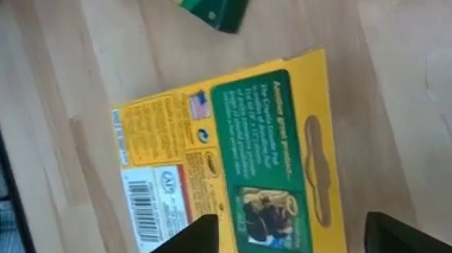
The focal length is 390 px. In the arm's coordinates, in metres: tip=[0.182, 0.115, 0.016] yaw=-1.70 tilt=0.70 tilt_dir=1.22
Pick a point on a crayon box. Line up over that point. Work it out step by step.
Crayon box: pixel (230, 171)
Where the gripper would land: (324, 225)
Offset right in the picture ~ -0.039 m
Offset up in the picture ~ 0.012 m
Picture right, in the arm's axes = (cos(yaw), sin(yaw)) = (cos(-1.70), sin(-1.70)) = (-0.129, -0.992)
Picture up, in the arm's axes = (-sin(yaw), cos(yaw)) = (0.992, -0.129)
Move = offset right * picture right + offset up * picture up = -0.039 * (-0.129, -0.992) + 0.012 * (0.992, -0.129) = (0.017, 0.037) m
Target = tip + move = (0.182, 0.115) + (0.017, 0.037) = (0.199, 0.152) m
Distance to move = sqrt(0.017**2 + 0.037**2) = 0.041 m
Lined up before the move (within 0.02 m)? 0.041 >= 0.02, so no
